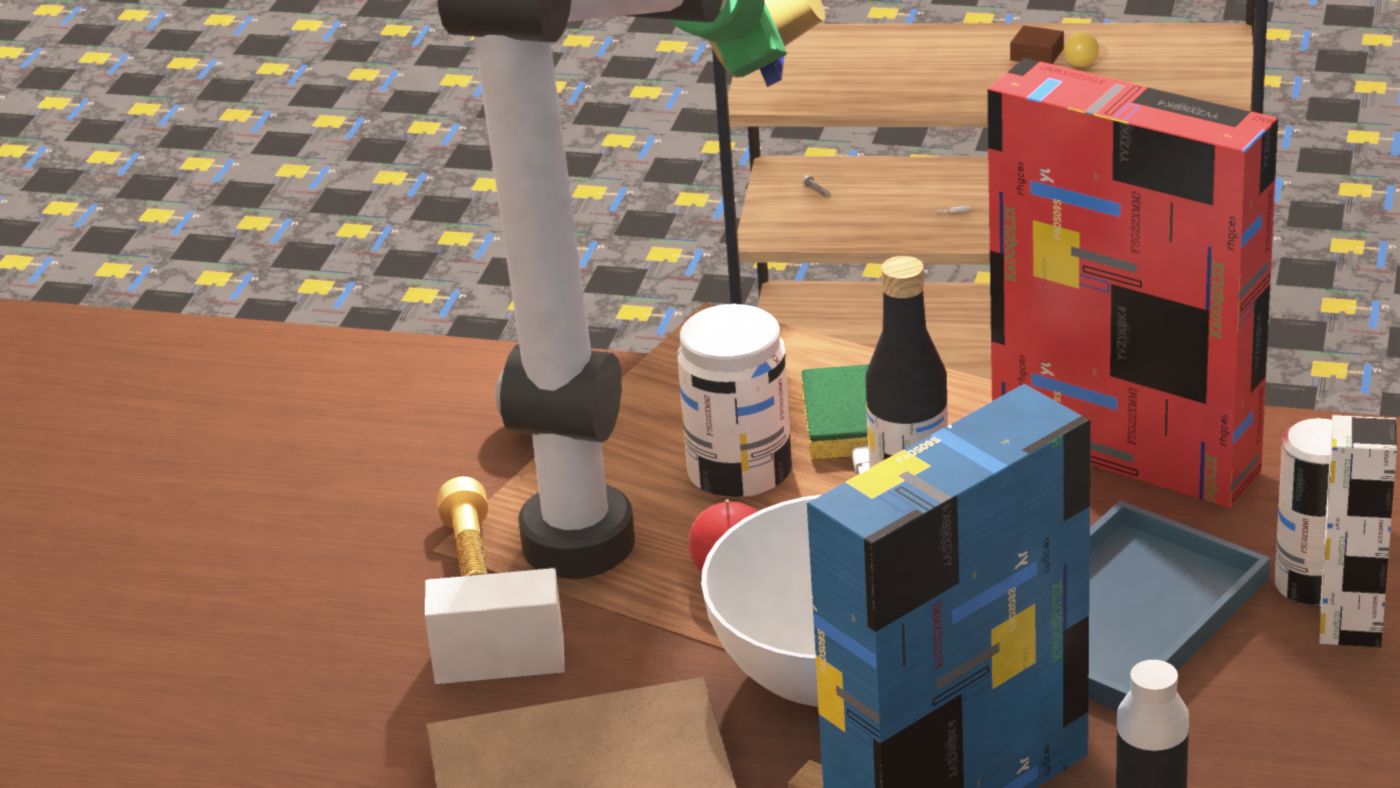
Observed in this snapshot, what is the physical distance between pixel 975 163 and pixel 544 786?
192.0 cm

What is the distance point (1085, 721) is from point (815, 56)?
69.07 inches

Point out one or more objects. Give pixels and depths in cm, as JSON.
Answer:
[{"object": "bolt", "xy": [465, 521], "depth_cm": 222.4}]

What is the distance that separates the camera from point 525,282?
2.070 meters

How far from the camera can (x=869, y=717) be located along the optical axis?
1837 millimetres

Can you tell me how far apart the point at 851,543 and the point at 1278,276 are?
2568mm

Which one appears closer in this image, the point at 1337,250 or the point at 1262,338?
the point at 1262,338

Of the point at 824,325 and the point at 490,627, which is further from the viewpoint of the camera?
the point at 824,325

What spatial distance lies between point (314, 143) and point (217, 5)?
1.912 feet

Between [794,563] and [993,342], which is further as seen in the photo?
[993,342]

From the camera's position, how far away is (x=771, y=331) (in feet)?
7.293

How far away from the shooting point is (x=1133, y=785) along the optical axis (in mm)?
1925

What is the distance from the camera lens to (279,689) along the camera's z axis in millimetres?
2118

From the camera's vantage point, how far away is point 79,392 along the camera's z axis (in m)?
2.467

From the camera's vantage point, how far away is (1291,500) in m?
2.072

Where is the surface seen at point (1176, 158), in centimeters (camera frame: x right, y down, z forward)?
(33.9, -16.8, 208.4)

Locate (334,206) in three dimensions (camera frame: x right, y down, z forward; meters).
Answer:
(-0.571, -0.293, 4.571)

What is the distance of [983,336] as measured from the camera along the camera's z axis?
3758 mm
